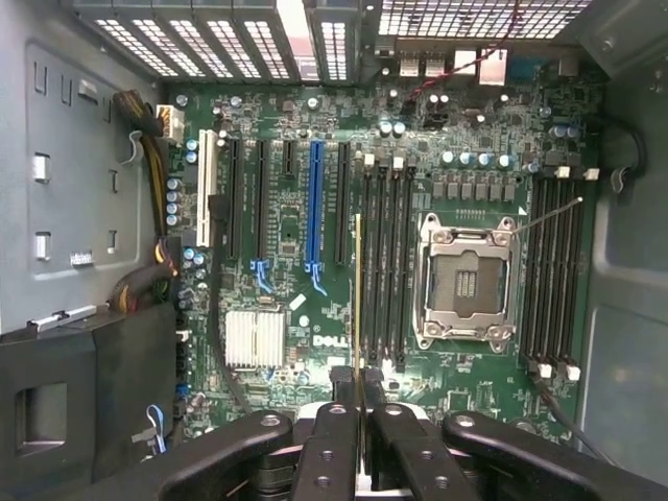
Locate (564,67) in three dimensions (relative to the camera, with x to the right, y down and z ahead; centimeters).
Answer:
(15.6, -12.7, 27.4)

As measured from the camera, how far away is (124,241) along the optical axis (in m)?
0.28

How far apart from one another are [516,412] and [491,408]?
0.02 metres

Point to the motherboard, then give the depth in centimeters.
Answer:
(302, 313), 31.9 centimeters

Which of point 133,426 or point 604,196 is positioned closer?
point 133,426

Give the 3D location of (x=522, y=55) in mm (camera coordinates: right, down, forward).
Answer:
(130, -137, 279)

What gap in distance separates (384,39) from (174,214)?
195 mm

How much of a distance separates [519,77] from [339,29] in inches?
6.06

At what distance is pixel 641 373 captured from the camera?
0.821ft

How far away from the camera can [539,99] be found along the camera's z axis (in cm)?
30.0

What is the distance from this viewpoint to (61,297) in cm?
21.6

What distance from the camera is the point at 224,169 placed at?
314 millimetres

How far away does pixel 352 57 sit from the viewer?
10.02 inches

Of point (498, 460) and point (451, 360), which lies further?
point (451, 360)

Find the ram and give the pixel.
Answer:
(358,297)

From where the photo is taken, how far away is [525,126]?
0.30m

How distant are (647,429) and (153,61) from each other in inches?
15.20

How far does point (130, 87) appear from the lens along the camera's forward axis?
0.27 meters
